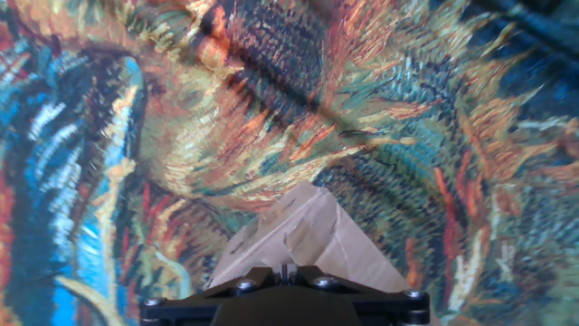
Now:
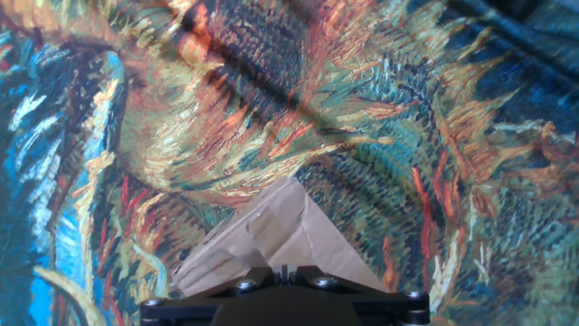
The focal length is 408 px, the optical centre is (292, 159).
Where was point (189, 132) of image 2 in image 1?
[209, 137]
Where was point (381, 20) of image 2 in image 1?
[402, 17]
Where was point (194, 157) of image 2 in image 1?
[214, 162]
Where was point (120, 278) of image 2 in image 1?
[143, 286]
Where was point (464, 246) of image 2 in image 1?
[487, 245]
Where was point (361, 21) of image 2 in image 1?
[382, 19]
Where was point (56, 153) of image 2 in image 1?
[76, 162]
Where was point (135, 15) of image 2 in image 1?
[153, 20]
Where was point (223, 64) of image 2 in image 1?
[242, 68]
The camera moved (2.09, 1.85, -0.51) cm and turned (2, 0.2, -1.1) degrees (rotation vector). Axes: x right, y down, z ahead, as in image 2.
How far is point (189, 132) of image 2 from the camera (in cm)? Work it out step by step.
Same point in image 1: (209, 137)
Lens distortion: small
Corrected for the turn = (209, 137) rotated by (-2, -0.2, 1.1) degrees = (208, 150)
Disparity in x = 208 - 189 = 19 px
Pixels from centre = 208 - 292 = -84 px
Depth = (focal length * move right - pixels from centre * move ahead) / disparity = (408 * 2.09 - (-84) * (-0.51)) / 19 = (852.72 - 42.84) / 19 = 809.88 / 19 = 42.6 cm
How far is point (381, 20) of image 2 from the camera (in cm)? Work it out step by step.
Same point in image 1: (402, 17)
Lens distortion: small
Corrected for the turn = (402, 17) rotated by (-2, -0.2, 1.1) degrees = (402, 35)
Disparity in x = 402 - 381 = 21 px
Pixels from centre = 402 - 292 = 110 px
Depth = (focal length * move right - pixels from centre * move ahead) / disparity = (408 * 2.09 - 110 * (-0.51)) / 21 = (852.72 - (-56.1)) / 21 = 908.82 / 21 = 43.3 cm
